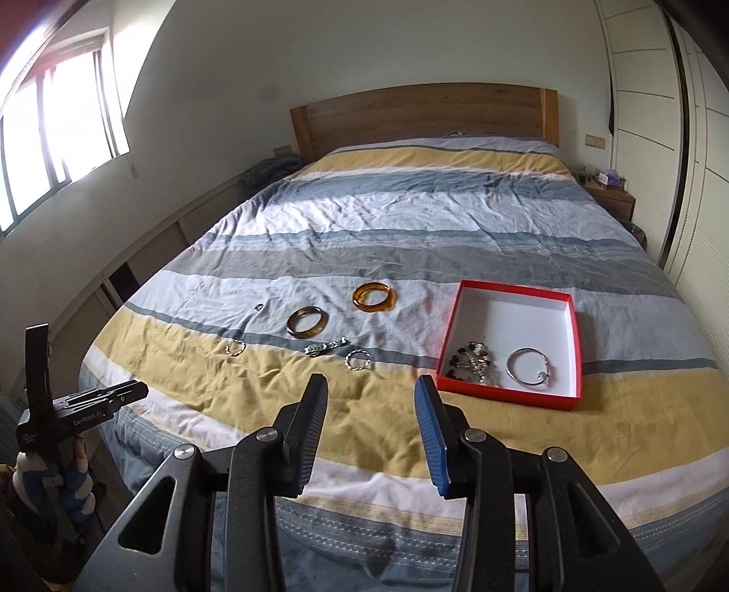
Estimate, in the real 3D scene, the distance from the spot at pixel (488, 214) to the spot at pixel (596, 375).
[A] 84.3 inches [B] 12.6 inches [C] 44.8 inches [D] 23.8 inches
D
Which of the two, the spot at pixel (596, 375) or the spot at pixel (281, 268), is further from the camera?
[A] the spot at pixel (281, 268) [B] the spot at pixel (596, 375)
A
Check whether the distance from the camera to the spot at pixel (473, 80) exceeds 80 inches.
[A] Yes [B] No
B
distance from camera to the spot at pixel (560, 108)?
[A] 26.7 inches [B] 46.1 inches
B
